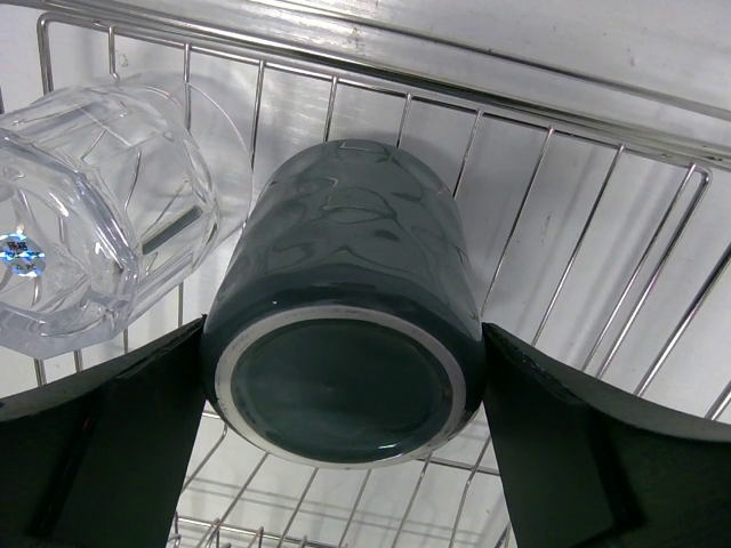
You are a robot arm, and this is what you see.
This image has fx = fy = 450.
Is 1.8 centimetres more than the distance from the fingertips to the black mug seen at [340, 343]? Reply YES or NO.
NO.
